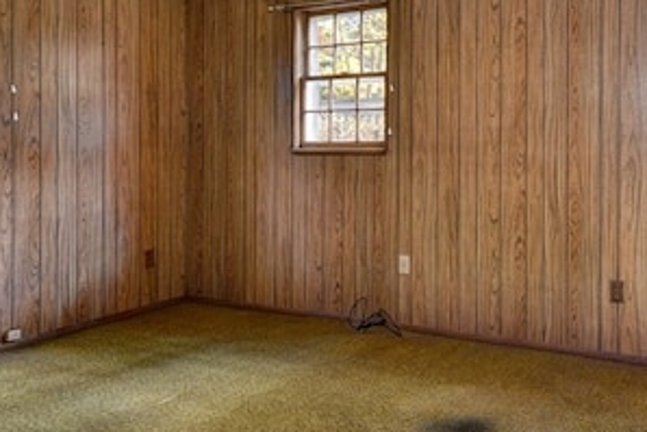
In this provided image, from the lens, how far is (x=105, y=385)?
3.52 m

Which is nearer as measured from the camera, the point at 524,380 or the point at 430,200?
the point at 524,380

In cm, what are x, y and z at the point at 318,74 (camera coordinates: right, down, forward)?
(-1, -102, 457)

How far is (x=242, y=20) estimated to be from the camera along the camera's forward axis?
486 centimetres

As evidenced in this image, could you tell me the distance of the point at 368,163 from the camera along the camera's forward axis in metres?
4.32

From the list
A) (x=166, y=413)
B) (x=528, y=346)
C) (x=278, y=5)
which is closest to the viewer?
(x=166, y=413)

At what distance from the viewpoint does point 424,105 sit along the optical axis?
4.01 metres

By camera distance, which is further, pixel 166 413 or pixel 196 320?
pixel 196 320

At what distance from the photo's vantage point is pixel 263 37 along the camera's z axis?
15.6 ft

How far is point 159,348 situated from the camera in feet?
13.5

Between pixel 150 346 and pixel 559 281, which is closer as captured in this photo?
pixel 559 281

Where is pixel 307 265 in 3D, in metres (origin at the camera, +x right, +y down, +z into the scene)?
(-0.08, 0.34, 4.68)

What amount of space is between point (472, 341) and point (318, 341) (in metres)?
0.95

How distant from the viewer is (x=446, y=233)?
399cm

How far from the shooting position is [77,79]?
14.8 ft

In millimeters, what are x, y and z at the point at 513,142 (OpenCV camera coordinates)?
(1146, -443, 3642)

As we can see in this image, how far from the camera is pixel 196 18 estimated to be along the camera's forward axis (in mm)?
5132

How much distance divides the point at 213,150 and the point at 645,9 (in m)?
3.31

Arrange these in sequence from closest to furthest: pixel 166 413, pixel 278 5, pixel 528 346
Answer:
1. pixel 166 413
2. pixel 528 346
3. pixel 278 5

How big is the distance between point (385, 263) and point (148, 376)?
1.56 meters

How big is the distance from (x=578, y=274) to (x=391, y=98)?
1.64 meters

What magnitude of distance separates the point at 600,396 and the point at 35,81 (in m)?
3.78

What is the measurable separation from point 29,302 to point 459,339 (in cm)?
268
